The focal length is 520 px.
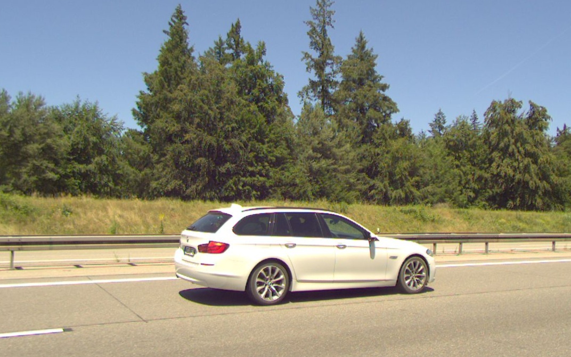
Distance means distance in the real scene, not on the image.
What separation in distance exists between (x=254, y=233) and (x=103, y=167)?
60.9m

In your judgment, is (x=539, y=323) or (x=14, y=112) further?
(x=14, y=112)

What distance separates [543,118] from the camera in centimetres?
8001

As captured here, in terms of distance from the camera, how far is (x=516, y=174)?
73556 millimetres

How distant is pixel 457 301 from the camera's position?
839 cm

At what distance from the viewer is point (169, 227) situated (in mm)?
7455

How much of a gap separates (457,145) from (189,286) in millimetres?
76766

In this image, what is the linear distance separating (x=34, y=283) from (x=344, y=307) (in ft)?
13.7

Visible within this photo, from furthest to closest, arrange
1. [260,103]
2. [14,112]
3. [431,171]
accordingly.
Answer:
[431,171]
[260,103]
[14,112]

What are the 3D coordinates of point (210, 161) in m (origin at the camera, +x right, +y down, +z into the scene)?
(-7.30, -1.58, 51.21)

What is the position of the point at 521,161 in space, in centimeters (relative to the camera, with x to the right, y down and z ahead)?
(3302, -225, 7417)

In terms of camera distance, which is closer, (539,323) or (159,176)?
(539,323)

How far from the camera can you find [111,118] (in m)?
64.2

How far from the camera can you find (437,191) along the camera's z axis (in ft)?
236

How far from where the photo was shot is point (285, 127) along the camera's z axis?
5930cm

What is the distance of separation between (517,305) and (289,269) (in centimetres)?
356

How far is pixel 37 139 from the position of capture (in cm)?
5145

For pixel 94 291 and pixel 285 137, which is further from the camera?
pixel 285 137

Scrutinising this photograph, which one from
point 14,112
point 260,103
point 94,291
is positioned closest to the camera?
point 94,291

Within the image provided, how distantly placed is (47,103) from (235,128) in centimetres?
2001

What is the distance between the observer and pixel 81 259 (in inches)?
265

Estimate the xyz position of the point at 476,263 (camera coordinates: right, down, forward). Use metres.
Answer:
(5.14, 2.19, 14.08)

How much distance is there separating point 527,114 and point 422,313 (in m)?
79.4
